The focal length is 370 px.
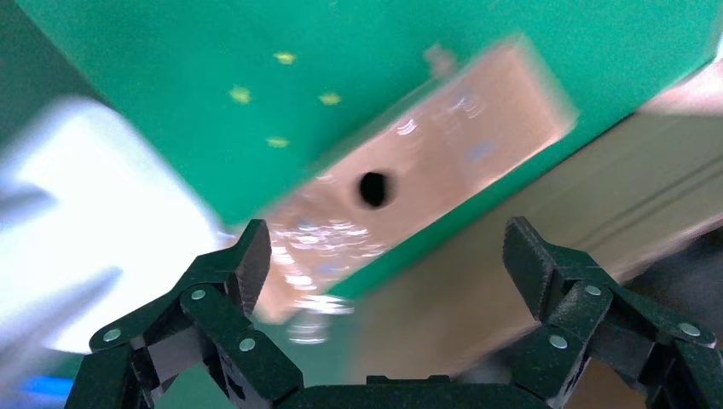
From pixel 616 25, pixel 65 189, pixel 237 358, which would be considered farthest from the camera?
pixel 65 189

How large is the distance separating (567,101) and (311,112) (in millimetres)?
267

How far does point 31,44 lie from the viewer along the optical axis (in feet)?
1.38

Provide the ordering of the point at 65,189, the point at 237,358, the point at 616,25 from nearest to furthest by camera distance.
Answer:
the point at 237,358, the point at 616,25, the point at 65,189

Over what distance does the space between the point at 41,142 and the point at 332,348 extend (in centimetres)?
46.2

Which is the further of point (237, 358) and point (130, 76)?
point (130, 76)

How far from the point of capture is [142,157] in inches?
17.96

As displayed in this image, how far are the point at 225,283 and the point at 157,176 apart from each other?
0.42 m

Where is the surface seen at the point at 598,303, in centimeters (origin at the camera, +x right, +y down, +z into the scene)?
(6.1, 2.5, 9.6)

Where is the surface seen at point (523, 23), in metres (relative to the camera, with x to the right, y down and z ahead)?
(0.154, -0.178, 0.355)

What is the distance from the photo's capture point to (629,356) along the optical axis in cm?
9.6

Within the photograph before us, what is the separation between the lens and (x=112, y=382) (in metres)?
0.07

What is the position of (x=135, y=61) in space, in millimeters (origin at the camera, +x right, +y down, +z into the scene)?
(-255, -165, 413)

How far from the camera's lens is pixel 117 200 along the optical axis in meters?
0.48

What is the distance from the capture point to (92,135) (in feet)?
1.49

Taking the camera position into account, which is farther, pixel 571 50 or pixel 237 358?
pixel 571 50

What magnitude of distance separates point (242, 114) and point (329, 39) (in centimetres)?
12.9

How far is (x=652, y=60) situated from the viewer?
0.35 m

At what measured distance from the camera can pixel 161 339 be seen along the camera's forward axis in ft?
0.30

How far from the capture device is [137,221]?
19.26 inches

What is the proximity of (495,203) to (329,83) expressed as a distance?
0.23m

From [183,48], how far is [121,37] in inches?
2.84

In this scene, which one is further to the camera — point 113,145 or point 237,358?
point 113,145
